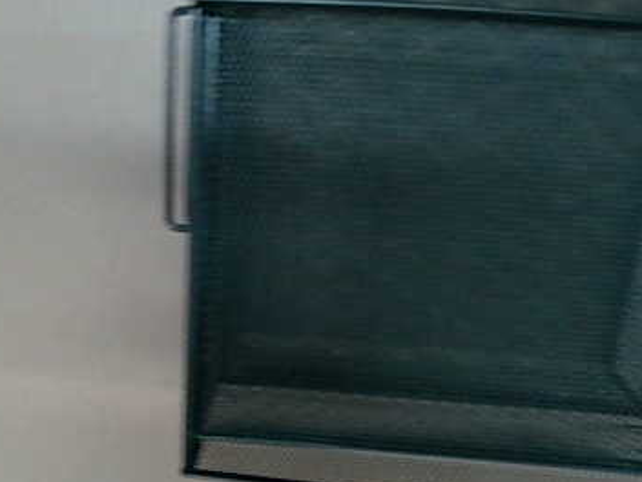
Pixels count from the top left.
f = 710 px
Q1. I want to know how far the surface at (433, 46) is from the camera. [cm]
A1. 41.1 centimetres

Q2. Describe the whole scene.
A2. A dark mesh tray with raised sides sits on a plain, pale surface, filling most of the picture and running off the right edge. A thin wire handle sticks out from its left side. The tray looks empty, and the picture is a little blurry.

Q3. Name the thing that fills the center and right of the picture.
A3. A dark mesh tray

Q4. what depth is the tray at pixel (486, 236) at
[cm]
A4. 43.7 centimetres

Q5. From the camera, how far is the surface at (48, 61)? [cm]
A5. 41.3 centimetres

Q6. Camera-to-surface at (559, 220) range? [cm]
A6. 43.5 centimetres

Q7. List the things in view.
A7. There is a dark mesh tray with a wire handle on a pale surface.

